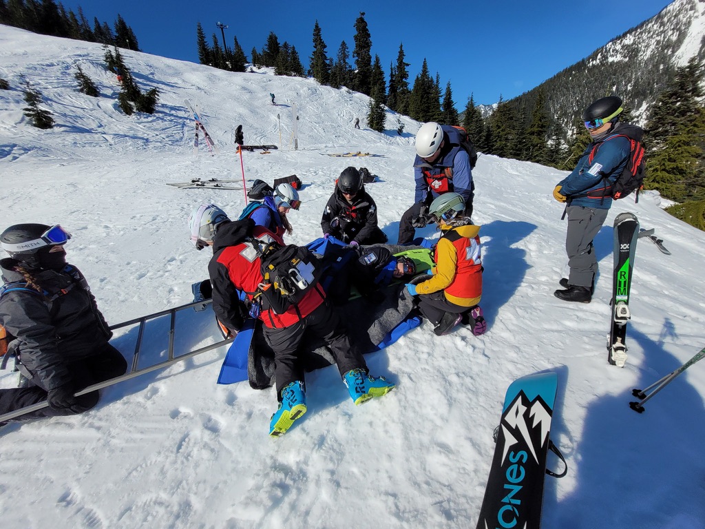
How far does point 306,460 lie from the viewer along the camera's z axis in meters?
2.19

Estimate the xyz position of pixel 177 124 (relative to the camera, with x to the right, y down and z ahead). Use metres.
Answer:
(-12.47, -9.97, 20.69)

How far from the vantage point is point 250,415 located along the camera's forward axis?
2.55 m

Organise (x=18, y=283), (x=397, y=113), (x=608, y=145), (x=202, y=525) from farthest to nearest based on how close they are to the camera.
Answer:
(x=397, y=113) → (x=608, y=145) → (x=18, y=283) → (x=202, y=525)

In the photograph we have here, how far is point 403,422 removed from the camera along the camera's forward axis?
95.1 inches

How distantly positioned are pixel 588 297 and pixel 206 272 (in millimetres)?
5610

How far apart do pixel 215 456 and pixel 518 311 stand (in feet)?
11.7

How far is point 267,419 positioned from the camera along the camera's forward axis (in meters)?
2.51

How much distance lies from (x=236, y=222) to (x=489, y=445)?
2787 millimetres

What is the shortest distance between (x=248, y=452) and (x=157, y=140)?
69.5 feet

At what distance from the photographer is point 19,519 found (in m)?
1.94

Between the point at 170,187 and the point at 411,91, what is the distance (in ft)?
174

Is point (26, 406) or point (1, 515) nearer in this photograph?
point (1, 515)

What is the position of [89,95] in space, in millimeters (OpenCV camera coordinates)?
(-18520, -11886, 20438)

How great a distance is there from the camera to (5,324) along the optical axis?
7.38ft

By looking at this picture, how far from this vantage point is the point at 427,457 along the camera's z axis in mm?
2174

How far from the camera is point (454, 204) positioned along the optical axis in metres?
3.05

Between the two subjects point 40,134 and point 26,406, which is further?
point 40,134

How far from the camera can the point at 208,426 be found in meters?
2.49

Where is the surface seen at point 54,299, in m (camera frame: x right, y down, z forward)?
(-2.58, 0.31, 2.52)

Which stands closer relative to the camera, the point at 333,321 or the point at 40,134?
the point at 333,321

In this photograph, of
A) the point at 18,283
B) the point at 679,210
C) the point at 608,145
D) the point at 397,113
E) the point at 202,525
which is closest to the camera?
the point at 202,525

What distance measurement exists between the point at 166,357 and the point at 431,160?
426cm
